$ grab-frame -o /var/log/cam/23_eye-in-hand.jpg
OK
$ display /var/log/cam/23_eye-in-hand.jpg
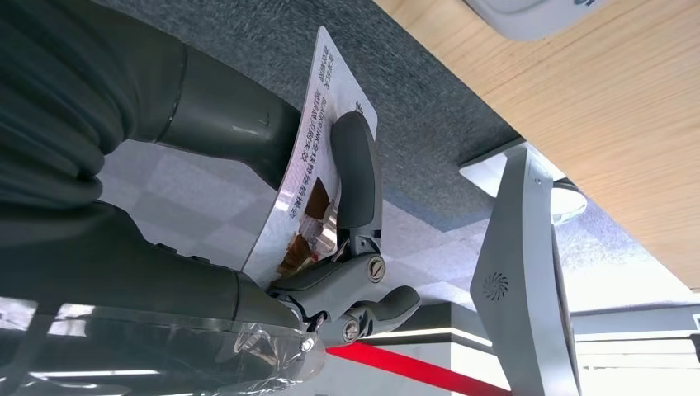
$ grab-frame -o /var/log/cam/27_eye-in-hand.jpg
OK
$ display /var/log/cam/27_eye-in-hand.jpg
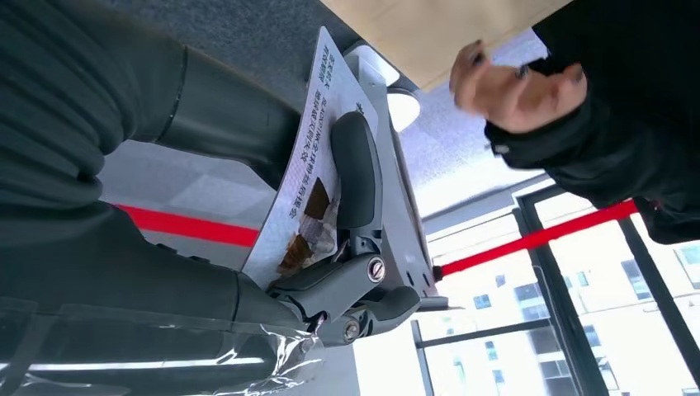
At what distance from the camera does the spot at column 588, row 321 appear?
About 298.0 centimetres
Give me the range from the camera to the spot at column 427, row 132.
About 225.4 centimetres
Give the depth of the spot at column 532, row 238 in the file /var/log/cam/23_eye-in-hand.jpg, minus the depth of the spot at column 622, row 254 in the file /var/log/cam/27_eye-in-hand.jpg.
-178.0 centimetres
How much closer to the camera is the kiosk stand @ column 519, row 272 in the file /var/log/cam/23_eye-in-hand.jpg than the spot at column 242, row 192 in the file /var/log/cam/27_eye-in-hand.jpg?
144.9 centimetres
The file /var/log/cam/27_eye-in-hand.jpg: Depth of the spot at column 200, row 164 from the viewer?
About 213.2 centimetres
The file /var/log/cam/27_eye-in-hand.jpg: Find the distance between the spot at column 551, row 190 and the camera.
About 353.3 centimetres
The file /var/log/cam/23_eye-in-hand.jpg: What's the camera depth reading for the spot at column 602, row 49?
About 16.8 centimetres
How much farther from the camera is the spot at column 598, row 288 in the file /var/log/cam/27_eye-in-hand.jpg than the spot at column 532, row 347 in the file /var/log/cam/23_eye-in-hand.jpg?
201.1 centimetres
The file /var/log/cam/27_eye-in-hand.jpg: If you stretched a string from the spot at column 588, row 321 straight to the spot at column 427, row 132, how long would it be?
About 223.1 centimetres
